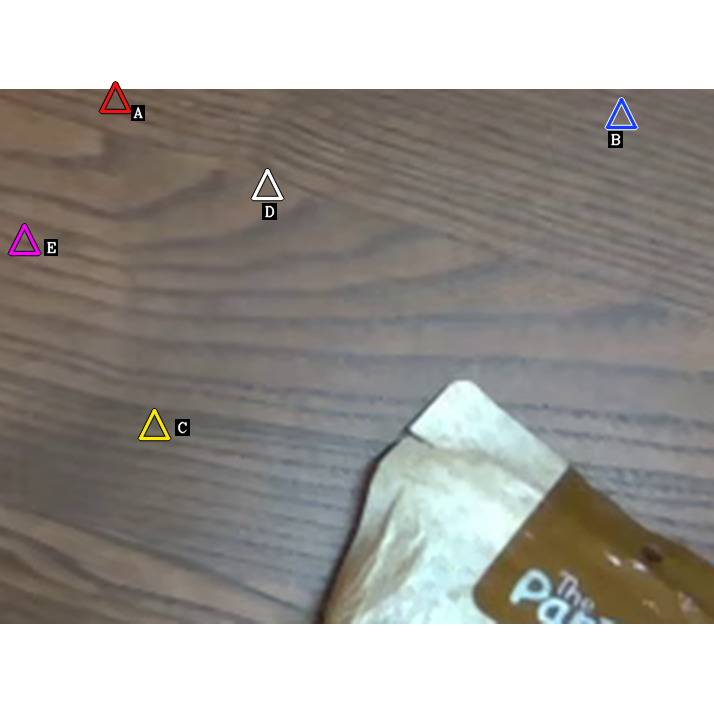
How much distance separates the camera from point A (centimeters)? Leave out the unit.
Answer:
34.4
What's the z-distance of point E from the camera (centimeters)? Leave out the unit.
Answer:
33.0
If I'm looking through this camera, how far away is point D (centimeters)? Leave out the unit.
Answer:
34.5
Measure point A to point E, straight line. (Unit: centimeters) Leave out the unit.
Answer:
5.5
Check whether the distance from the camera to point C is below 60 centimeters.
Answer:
yes
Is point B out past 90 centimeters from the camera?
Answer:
no
